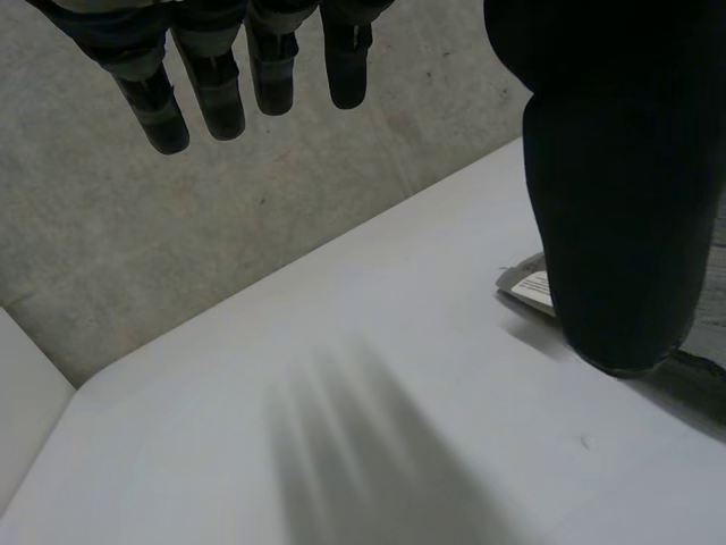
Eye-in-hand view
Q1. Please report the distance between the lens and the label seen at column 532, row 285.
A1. I'd say 31.6 centimeters.

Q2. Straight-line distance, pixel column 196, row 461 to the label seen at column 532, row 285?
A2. approx 27.8 centimeters

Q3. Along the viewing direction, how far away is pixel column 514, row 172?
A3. It's about 60.7 centimeters away.

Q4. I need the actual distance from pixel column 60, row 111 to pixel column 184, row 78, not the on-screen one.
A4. Roughly 15.3 centimeters.

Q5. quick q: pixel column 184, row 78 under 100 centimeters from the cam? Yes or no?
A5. Yes

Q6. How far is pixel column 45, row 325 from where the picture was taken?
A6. I'd estimate 59.6 centimeters.

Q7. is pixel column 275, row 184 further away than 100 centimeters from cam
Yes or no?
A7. No

